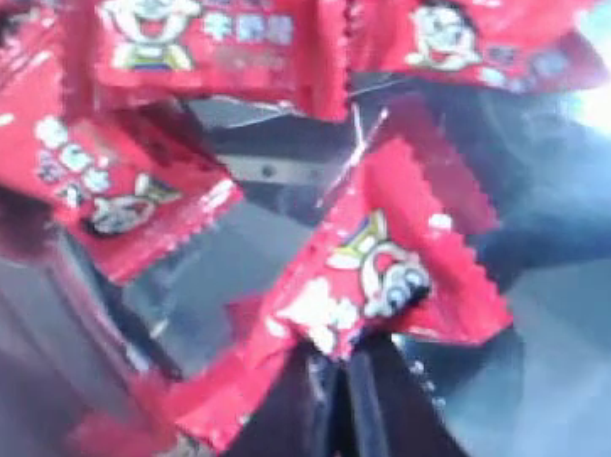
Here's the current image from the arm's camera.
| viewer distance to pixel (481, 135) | 5.2 inches |
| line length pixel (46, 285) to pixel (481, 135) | 3.1 inches |
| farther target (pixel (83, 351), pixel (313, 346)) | pixel (83, 351) |
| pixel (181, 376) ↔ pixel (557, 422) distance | 2.6 inches |
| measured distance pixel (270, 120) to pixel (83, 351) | 2.1 inches |
